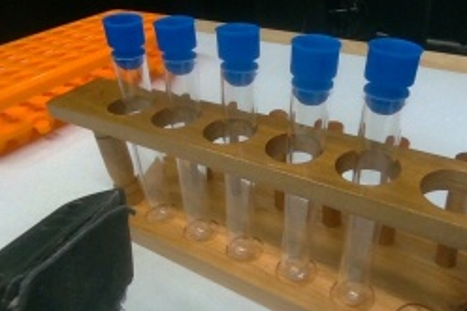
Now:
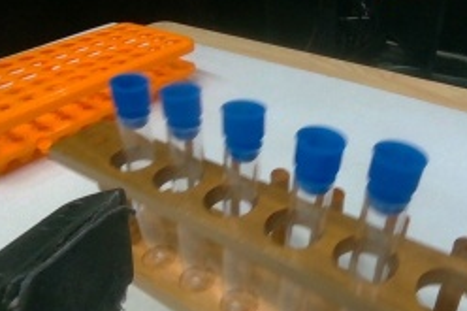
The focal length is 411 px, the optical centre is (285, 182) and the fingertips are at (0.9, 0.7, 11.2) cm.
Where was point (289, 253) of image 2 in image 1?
[291, 167]
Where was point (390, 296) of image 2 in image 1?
[395, 194]
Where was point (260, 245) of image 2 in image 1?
[262, 163]
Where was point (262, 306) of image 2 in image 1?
[268, 249]
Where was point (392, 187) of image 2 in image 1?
[391, 77]
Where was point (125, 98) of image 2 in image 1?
[119, 36]
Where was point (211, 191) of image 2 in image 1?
[211, 124]
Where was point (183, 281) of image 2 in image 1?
[187, 233]
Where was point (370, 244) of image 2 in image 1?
[370, 155]
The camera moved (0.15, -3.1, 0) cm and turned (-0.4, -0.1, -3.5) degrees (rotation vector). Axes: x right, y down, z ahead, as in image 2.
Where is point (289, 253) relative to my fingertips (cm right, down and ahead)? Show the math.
In image 1: (291, 167)
Lens distortion: small
Corrected for the turn = (291, 167) rotated by (0.4, 0.1, 3.5) degrees = (293, 165)
Disparity in y = 165 - 253 = -88 px
Pixels from centre = 165 - 182 = -17 px
Depth = (focal length × move down - pixels from centre × move ahead) / disparity = (411 × (-3.1) - (-17) × 0) / (-88) = (-1274.1 - 0) / (-88) = -1274.1 / (-88) = 14.5 cm
Right of the camera = (x - centre x) × depth / focal length = (289 - 285) × 14.5 / 411 = 0.1 cm
Down from the camera = (y - centre y) × depth / focal length = (253 - 182) × 14.5 / 411 = 2.5 cm
From the fingertips = (right, down, depth) - fingertips = (0.1, 2.5, 14.5) - (0.9, 0.7, 11.2) = (-0.8, 1.8, 3.3) cm
Is that point where the fingertips would close? no
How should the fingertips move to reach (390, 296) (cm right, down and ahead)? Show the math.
In image 1: (395, 194)
Lens distortion: small
Corrected for the turn = (395, 194) rotated by (0.4, 0.1, 3.5) degrees = (395, 198)
Disparity in y = 198 - 296 = -98 px
Pixels from centre = 198 - 182 = 16 px
Depth = (focal length × move down - pixels from centre × move ahead) / disparity = (411 × (-3.1) - 16 × 0) / (-98) = (-1274.1 - 0) / (-98) = -1274.1 / (-98) = 13.0 cm
Right of the camera = (x - centre x) × depth / focal length = (390 - 285) × 13.0 / 411 = 3.3 cm
Down from the camera = (y - centre y) × depth / focal length = (296 - 182) × 13.0 / 411 = 3.6 cm
From the fingertips = (right, down, depth) - fingertips = (3.3, 3.6, 13.0) - (0.9, 0.7, 11.2) = (2.4, 2.9, 1.8) cm
Is that point where the fingertips would close? no
